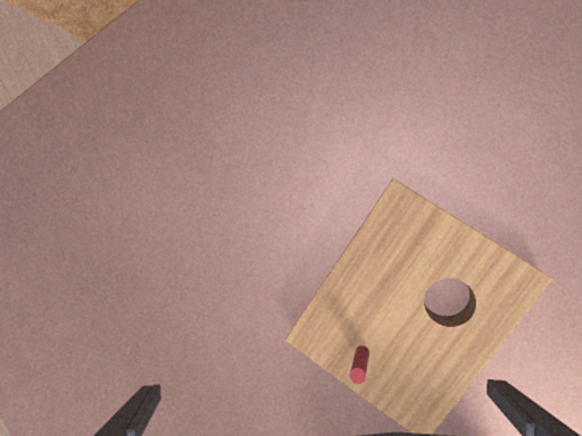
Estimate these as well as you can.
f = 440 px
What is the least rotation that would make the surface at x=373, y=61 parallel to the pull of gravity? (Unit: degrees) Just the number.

90

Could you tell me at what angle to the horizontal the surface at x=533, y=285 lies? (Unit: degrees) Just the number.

0

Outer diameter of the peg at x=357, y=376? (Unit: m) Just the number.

0.007

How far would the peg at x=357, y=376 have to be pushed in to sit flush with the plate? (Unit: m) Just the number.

0.028

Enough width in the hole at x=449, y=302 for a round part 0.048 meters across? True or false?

False

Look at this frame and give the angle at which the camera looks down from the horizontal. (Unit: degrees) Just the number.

76

